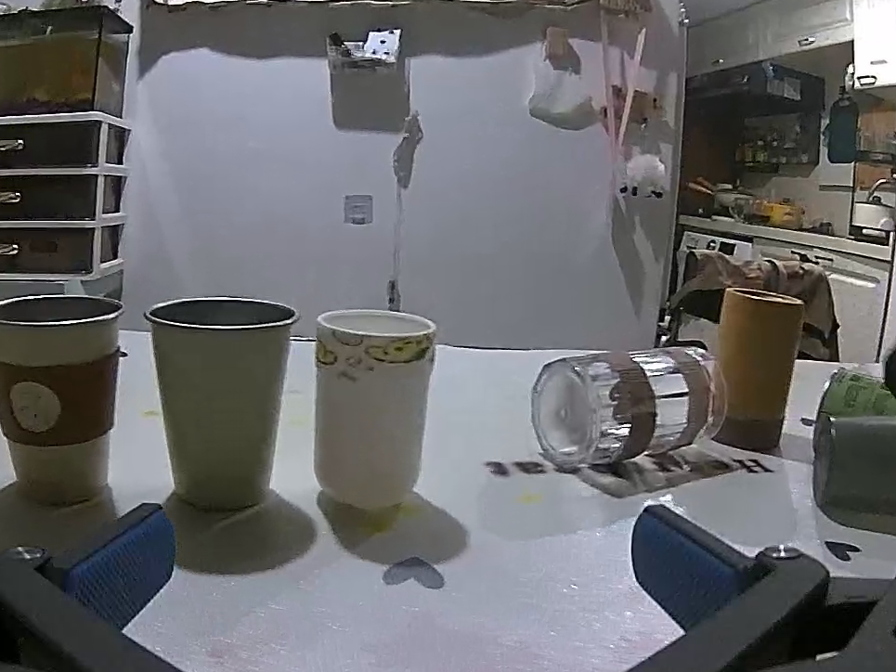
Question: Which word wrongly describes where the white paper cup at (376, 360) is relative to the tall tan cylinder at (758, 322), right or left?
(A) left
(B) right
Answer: (B)

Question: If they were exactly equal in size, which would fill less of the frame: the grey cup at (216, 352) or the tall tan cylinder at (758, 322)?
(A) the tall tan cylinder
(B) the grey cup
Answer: (A)

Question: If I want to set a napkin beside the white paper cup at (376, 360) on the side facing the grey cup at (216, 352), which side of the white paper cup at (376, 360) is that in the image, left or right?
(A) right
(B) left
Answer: (B)

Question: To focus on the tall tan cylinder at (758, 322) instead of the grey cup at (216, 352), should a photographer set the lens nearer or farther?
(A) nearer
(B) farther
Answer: (B)

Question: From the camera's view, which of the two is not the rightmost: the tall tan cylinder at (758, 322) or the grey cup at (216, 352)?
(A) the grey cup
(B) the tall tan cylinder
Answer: (A)

